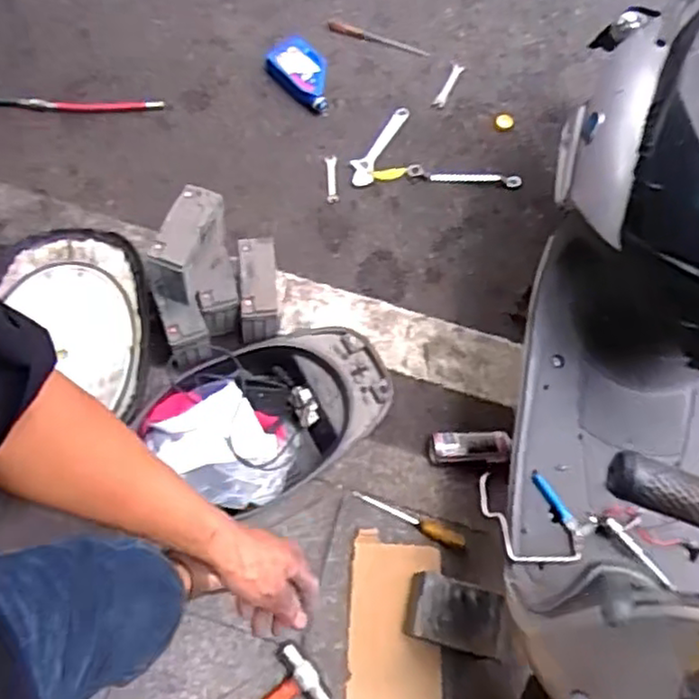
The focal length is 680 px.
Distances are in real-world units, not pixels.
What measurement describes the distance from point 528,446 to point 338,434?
359 mm

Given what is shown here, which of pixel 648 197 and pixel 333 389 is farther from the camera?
pixel 333 389

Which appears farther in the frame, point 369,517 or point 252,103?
point 252,103

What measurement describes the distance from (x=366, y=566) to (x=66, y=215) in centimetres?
102.0

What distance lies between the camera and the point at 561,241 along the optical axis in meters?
1.267

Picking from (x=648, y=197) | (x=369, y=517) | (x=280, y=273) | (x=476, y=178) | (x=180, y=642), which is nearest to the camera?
(x=648, y=197)

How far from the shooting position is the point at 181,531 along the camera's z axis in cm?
58.1

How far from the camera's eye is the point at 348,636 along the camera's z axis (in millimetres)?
1372

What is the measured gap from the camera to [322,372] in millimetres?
1418

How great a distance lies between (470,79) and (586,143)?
813 mm

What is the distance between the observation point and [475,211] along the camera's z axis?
5.630 feet

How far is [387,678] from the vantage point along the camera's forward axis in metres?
1.347

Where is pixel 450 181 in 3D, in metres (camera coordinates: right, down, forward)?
(0.266, -0.444, 1.751)

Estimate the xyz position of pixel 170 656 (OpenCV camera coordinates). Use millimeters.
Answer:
(-319, 533, 1308)

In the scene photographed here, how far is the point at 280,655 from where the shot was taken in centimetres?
134.1

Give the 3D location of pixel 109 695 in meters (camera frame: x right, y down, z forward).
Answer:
(-0.406, 0.574, 1.256)

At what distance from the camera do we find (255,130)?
1.744 metres

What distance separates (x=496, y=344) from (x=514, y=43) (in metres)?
1.065

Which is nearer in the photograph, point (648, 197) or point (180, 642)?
point (648, 197)

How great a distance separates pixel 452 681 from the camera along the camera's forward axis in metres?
1.380

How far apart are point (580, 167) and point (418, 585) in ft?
2.778

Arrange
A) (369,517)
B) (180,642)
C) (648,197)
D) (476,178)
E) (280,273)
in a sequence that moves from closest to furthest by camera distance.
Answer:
1. (648,197)
2. (180,642)
3. (369,517)
4. (280,273)
5. (476,178)

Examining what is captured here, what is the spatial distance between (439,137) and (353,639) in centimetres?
122.6
